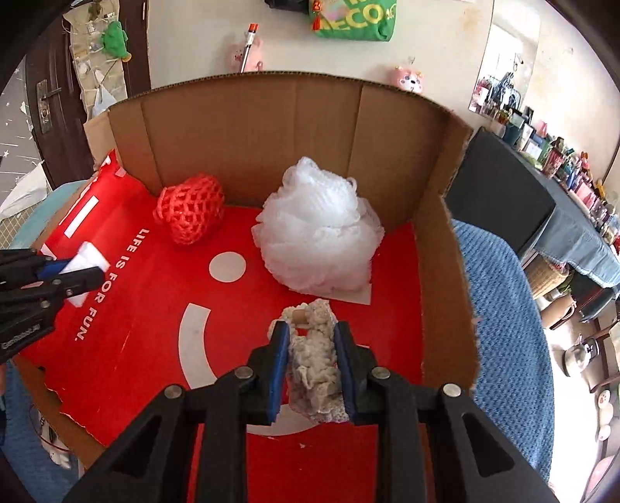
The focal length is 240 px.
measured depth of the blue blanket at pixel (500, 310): 18.5 centimeters.
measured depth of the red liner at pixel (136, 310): 15.6 centimeters.
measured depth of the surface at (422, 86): 74.6 centimeters.
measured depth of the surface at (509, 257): 23.8 centimeters.
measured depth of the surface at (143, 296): 16.4 centimeters.
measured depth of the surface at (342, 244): 14.6 centimeters.
